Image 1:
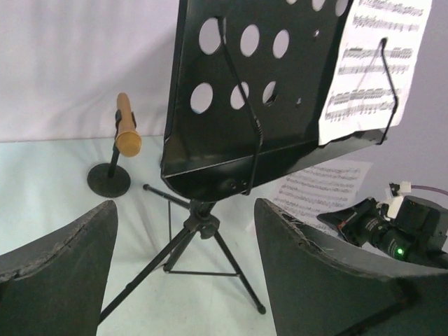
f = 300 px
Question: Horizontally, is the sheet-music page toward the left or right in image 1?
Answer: Right

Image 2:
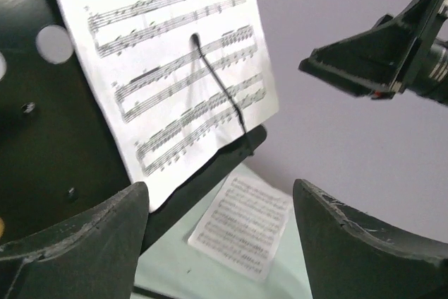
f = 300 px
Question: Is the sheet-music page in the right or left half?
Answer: Left

